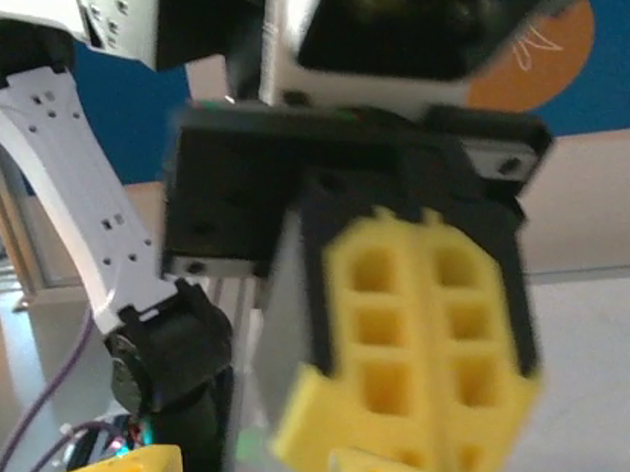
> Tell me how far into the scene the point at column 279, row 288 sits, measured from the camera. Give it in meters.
0.131 m
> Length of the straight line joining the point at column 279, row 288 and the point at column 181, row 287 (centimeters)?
31.0 cm
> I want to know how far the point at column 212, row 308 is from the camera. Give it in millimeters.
438 mm
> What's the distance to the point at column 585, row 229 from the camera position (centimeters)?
76.7 cm
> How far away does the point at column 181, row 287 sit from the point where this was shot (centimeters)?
42.7 cm
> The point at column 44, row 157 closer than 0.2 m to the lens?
No
